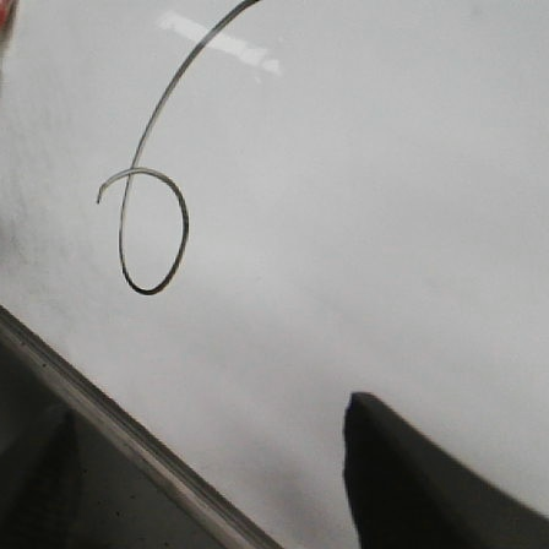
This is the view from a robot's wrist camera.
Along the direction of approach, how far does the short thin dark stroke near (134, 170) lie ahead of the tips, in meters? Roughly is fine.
For the fingertips to be even with the short thin dark stroke near (134, 170), the arm must advance 0.16 meters.
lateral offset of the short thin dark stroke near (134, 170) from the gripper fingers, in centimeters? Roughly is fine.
Laterally, the short thin dark stroke near (134, 170) lies away from the gripper tips by 3 centimeters to the left.
